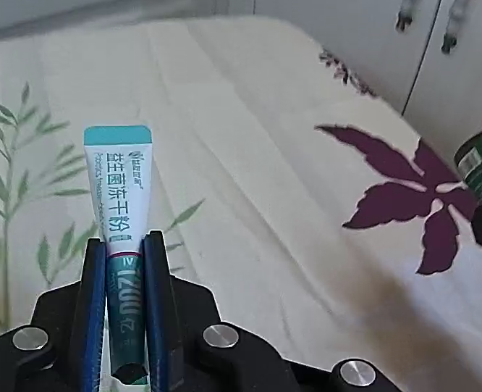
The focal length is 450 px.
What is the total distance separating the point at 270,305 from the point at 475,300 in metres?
0.110

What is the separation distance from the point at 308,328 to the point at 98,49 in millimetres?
249

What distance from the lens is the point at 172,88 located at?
284 mm

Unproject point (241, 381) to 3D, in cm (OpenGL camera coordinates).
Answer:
(0.2, -3.1, -7.0)

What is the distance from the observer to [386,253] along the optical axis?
0.701 ft

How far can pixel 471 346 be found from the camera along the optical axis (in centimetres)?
18.2

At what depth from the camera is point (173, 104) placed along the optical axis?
272 mm

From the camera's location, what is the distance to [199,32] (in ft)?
1.143

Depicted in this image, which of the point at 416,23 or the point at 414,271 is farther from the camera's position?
the point at 416,23

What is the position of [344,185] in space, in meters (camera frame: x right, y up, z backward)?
(0.058, 0.005, -0.243)

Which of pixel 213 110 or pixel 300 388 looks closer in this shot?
pixel 300 388

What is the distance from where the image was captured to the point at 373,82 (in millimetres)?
662

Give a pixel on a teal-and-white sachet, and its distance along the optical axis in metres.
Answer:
(118, 190), 0.128 metres

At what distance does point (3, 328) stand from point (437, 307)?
0.628 ft

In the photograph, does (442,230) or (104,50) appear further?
(104,50)

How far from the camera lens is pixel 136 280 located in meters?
0.112

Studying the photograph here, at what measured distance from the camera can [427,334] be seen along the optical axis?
0.185m

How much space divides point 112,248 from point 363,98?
0.806 ft
